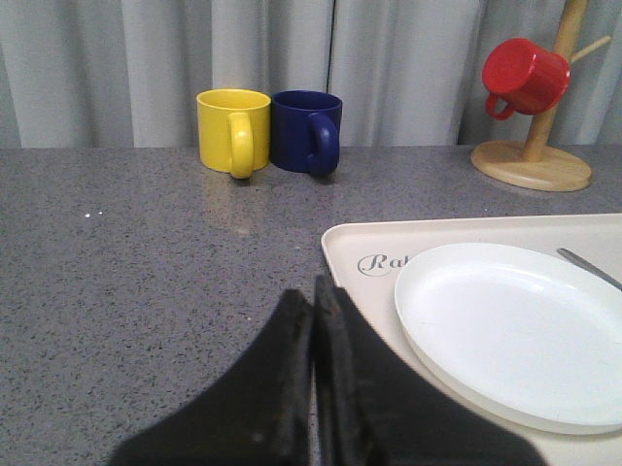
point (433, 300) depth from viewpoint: 38 cm
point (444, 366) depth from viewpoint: 30 cm
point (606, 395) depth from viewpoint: 30 cm
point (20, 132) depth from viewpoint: 61 cm
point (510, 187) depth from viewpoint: 58 cm
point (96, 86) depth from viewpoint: 63 cm
